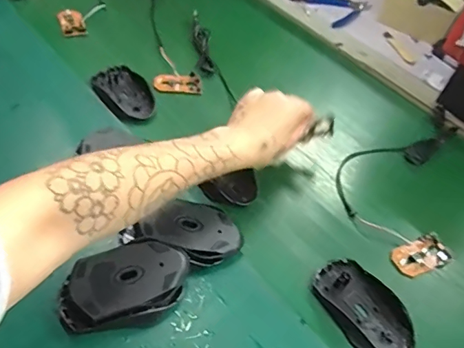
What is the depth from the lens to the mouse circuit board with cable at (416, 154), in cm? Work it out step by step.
Opposite edges: (437, 105), (436, 269)
Physical size across the view ≈ 21.8 cm
Size in the image = √((437 − 436)² + (269 − 105)²) = 164 px
Focal length ≈ 450 px
Depth = focal length × physical size ÷ size in the image = 450 × 21.8 ÷ 164 = 59.8 cm
